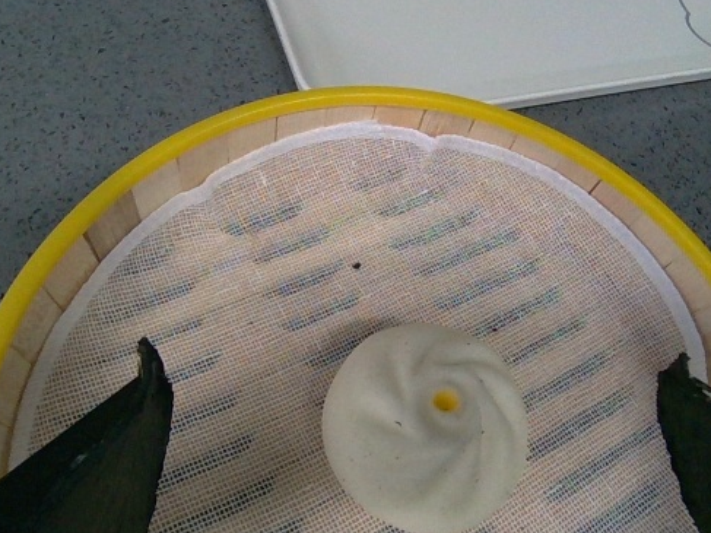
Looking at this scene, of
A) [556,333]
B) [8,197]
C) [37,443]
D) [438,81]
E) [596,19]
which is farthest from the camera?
[596,19]

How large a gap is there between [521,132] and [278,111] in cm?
8.3

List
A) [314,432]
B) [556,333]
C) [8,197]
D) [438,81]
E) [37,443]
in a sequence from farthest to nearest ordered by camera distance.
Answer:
[438,81] → [8,197] → [556,333] → [314,432] → [37,443]

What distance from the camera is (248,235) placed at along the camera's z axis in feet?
0.651

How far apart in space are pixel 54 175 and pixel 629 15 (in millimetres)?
327

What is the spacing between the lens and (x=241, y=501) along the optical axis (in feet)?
0.527

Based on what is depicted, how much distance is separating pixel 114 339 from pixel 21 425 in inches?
1.36

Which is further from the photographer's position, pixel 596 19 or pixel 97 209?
pixel 596 19

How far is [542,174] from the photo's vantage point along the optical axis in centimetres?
20.6

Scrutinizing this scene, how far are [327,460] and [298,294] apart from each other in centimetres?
5.4

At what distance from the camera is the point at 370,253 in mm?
204

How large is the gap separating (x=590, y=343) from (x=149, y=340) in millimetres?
146

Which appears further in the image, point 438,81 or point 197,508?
point 438,81

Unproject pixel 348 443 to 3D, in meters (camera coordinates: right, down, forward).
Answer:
(-0.002, 0.046, 0.151)

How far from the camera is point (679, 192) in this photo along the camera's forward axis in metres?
0.276

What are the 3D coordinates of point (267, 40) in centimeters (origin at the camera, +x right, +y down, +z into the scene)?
(-4.3, -11.1, 28.5)

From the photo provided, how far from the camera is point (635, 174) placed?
0.278 m

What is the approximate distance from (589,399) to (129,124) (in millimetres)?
210

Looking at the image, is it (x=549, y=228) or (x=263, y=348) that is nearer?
(x=263, y=348)

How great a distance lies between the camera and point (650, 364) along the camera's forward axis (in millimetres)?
199

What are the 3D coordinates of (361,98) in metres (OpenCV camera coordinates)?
(0.002, -0.055, 0.192)

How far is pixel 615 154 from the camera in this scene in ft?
0.927

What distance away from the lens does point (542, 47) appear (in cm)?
31.6
